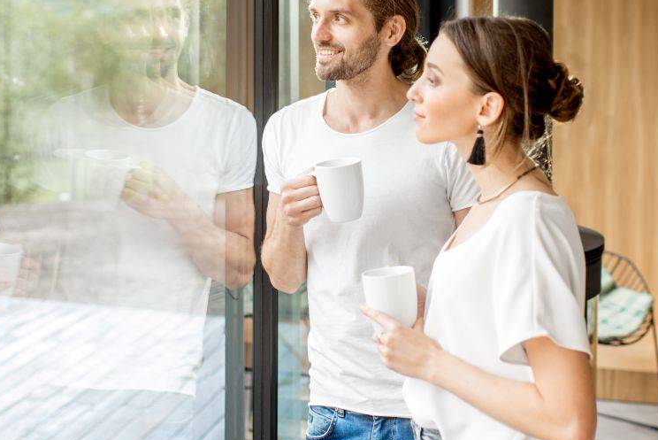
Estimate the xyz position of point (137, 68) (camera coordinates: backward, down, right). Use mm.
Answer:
(-1593, -253, -320)

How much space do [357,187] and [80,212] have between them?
430mm

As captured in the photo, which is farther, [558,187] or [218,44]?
[558,187]

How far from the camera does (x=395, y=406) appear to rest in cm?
168

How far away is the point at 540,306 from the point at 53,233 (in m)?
0.69

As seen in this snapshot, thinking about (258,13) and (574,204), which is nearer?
(258,13)

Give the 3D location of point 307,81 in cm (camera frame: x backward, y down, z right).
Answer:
(-261, -38, -6)

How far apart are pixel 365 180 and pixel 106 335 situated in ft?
1.69

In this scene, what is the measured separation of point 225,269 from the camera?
2.01 meters

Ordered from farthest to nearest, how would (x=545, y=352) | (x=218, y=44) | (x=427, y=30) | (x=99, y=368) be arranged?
(x=427, y=30) > (x=218, y=44) > (x=99, y=368) > (x=545, y=352)

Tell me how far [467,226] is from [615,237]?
435 centimetres

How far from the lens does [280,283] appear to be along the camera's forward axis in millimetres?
1808

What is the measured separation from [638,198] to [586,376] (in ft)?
14.7

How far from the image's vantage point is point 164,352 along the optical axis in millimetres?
1752

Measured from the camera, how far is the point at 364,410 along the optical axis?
169 centimetres

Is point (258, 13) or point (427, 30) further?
point (427, 30)

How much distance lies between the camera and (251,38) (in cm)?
214

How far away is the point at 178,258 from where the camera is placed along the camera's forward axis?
5.84 feet

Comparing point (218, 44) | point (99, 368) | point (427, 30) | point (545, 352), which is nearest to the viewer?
point (545, 352)

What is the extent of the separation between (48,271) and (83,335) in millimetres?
155

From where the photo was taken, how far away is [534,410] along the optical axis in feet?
3.94

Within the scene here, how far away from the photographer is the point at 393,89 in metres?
1.76

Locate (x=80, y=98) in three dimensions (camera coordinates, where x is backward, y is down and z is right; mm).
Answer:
(-1429, -182, -374)
